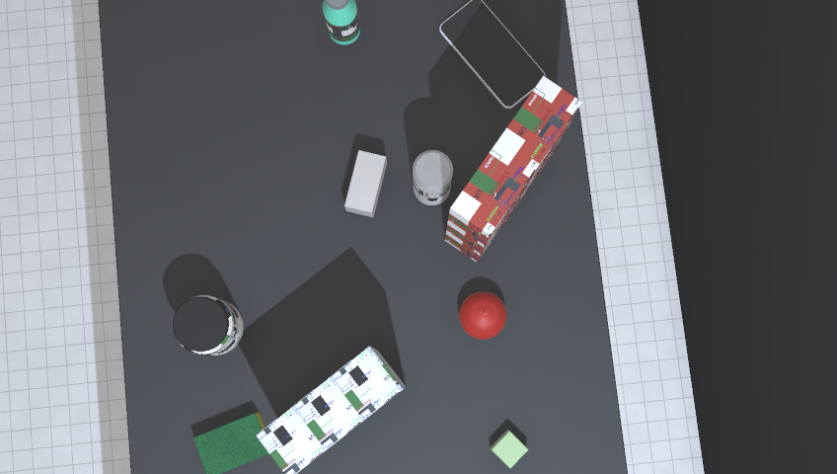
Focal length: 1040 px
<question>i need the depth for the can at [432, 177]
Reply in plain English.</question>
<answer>That's 1.35 metres.</answer>
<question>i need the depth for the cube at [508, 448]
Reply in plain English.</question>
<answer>That's 1.40 metres.</answer>
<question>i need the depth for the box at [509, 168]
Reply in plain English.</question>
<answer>That's 1.19 metres.</answer>
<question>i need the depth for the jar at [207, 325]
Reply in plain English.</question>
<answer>That's 1.35 metres.</answer>
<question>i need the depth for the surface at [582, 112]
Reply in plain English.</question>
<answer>That's 2.18 metres.</answer>
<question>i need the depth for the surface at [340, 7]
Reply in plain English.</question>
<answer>That's 1.38 metres.</answer>
